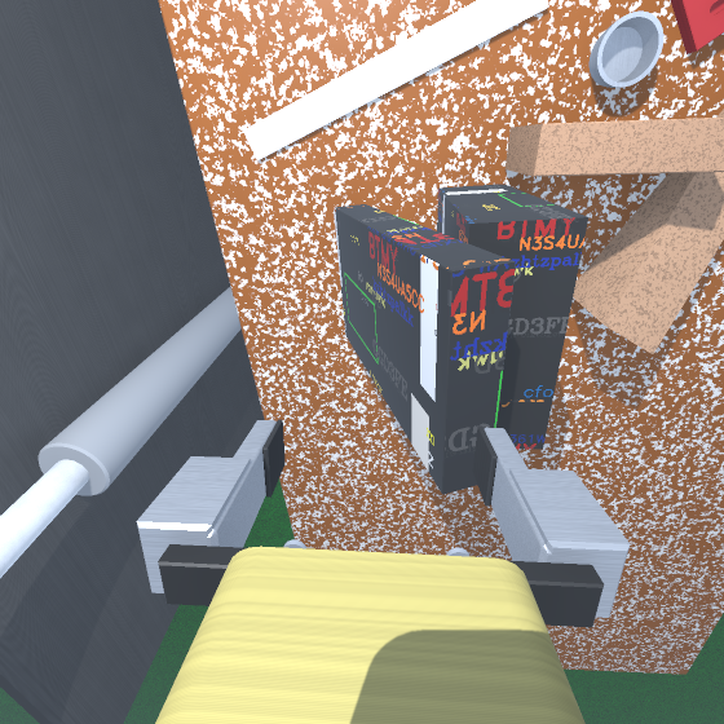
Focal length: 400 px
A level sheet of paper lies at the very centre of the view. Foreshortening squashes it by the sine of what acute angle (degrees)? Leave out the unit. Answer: 61
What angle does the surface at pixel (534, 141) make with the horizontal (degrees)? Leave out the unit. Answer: 89
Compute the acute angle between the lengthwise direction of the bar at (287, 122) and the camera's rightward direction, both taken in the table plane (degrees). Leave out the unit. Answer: 24
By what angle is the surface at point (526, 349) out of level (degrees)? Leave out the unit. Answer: 0
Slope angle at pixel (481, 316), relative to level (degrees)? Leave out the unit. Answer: 20
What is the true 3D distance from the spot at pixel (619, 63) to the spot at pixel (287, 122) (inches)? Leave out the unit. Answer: 9.6
